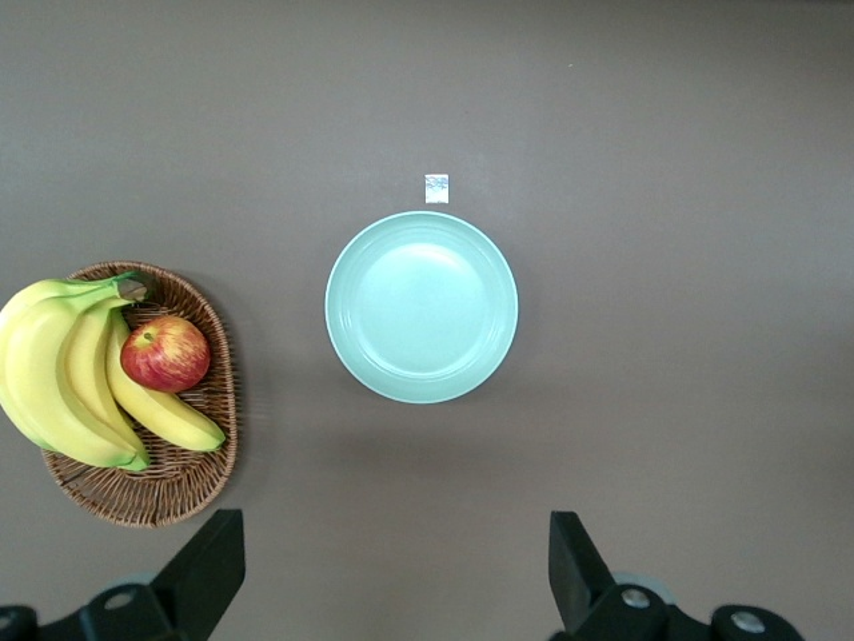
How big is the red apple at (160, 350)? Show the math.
Actual size ≈ 7.6 cm
Edge pixels: (132, 331), (201, 377)
Apparent size = √((201 − 132)² + (377 − 331)²) = 83 px
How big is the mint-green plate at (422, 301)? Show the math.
Actual size ≈ 19.7 cm
Edge pixels: (421, 211), (421, 402)
Apparent size = 402 − 211 = 191 px
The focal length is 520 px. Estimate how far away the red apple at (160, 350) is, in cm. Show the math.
Distance = focal length × actual size ÷ apparent size = 520 × 7.6 ÷ 83 = 47.6 cm
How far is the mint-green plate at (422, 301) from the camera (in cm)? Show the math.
Distance = focal length × actual size ÷ apparent size = 520 × 19.7 ÷ 191 = 53.6 cm
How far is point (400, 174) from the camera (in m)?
0.54
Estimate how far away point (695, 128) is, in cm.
53.7
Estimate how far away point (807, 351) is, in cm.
56.2
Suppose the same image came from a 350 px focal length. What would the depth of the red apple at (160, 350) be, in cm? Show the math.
Distance = focal length × actual size ÷ apparent size = 350 × 7.6 ÷ 83 = 32.0 cm
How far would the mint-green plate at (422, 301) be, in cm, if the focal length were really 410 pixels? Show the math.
Distance = focal length × actual size ÷ apparent size = 410 × 19.7 ÷ 191 = 42.3 cm
